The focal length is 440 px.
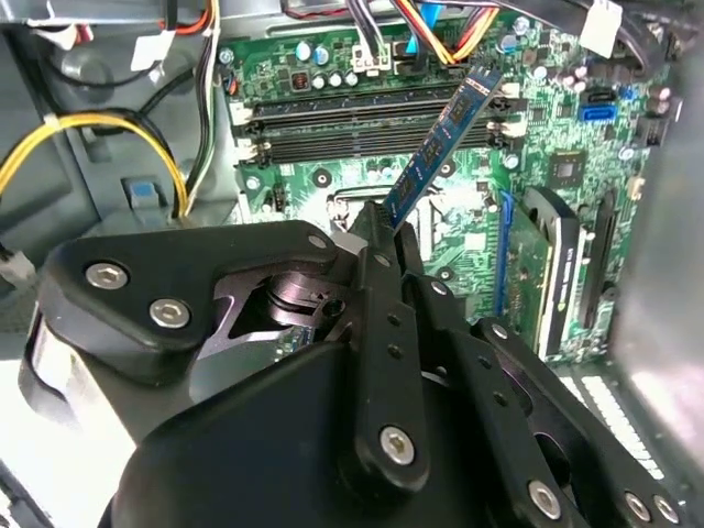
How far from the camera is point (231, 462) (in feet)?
0.19

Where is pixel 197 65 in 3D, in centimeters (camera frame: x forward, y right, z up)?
(23.2, -8.2, 10.5)

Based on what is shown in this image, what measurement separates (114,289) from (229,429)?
3.1cm

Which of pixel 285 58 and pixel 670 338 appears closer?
pixel 285 58

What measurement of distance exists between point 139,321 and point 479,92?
123 millimetres

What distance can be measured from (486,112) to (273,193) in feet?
0.44

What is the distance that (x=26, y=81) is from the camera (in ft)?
0.79

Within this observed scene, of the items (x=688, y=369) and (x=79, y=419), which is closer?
(x=79, y=419)

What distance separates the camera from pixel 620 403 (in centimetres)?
29.9

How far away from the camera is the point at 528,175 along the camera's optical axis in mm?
264

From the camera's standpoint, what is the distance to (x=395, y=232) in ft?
0.51

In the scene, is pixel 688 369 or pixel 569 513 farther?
pixel 688 369

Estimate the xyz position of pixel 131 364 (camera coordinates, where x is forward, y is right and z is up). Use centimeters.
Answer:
(7.0, -3.6, -1.7)

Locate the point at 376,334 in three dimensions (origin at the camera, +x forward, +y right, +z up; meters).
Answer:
(0.088, 0.005, -0.015)

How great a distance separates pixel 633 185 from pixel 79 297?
0.29m

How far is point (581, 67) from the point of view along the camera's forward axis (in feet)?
0.73

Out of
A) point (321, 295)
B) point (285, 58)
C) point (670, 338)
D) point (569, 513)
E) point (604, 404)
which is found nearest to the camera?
point (569, 513)

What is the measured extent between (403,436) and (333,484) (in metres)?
0.01

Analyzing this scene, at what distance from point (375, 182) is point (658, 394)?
0.733 ft

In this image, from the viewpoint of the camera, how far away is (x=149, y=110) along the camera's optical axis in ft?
0.85

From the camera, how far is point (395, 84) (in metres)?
0.24

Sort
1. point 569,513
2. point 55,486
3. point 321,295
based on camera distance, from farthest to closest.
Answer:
point 55,486
point 321,295
point 569,513

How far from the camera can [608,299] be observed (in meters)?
0.30
